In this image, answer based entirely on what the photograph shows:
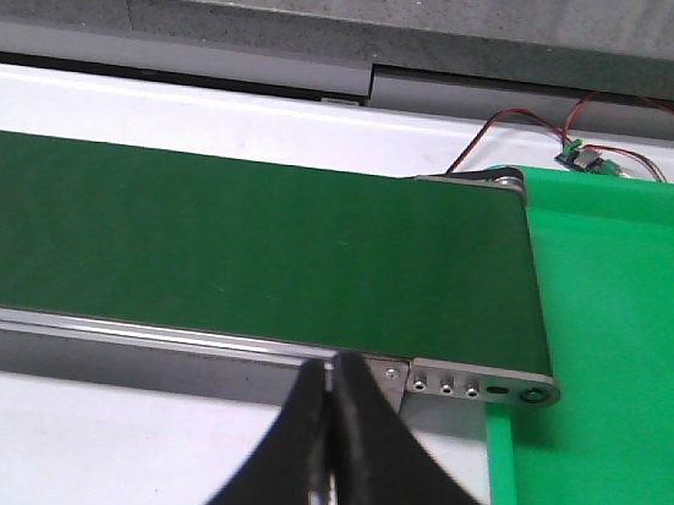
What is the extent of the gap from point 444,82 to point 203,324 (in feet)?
1.192

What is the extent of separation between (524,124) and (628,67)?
0.341ft

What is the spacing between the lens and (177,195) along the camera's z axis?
39.7cm

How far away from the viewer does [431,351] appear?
33.1 centimetres

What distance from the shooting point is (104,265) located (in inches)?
13.87

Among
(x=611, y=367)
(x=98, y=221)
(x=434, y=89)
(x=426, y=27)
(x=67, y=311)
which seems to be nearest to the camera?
(x=67, y=311)

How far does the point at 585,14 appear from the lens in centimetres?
56.3

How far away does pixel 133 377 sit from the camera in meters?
0.371

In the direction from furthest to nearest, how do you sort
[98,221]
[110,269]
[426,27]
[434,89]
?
1. [434,89]
2. [426,27]
3. [98,221]
4. [110,269]

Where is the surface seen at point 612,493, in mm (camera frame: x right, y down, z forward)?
(157, 137, 352)

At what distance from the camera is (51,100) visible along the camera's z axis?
571 mm

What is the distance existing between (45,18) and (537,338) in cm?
50.5

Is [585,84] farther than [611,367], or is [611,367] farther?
[585,84]

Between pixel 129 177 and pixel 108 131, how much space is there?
169 millimetres

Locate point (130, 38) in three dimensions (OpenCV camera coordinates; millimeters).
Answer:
(-198, -206, 575)

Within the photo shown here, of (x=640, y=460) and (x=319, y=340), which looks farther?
(x=640, y=460)

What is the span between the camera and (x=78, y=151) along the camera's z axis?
1.373ft

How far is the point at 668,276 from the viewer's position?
471 mm

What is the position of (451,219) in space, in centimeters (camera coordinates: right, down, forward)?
(7.6, -2.2, 40.1)

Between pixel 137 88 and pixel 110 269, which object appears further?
pixel 137 88

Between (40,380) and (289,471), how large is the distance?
1.163ft

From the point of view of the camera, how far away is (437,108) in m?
0.597
